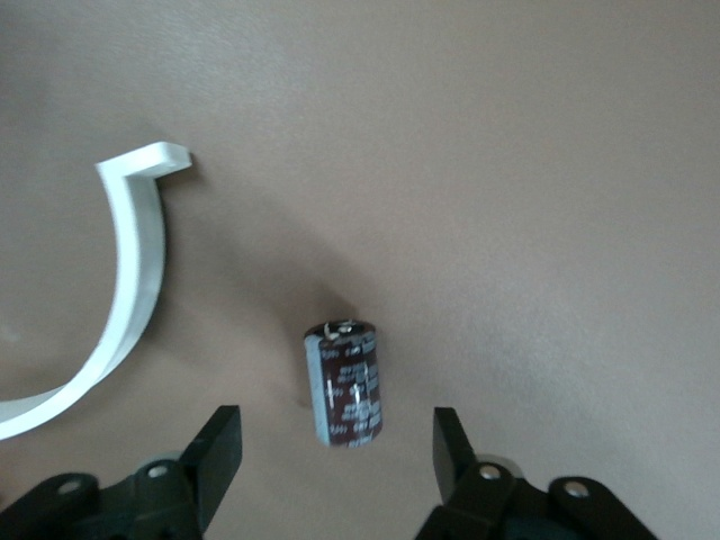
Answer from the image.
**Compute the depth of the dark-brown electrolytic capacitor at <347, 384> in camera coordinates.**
17.6cm

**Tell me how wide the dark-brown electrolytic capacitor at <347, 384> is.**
2.9cm

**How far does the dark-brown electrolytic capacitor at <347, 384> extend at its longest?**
5.2cm

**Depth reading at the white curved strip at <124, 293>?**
16.3cm

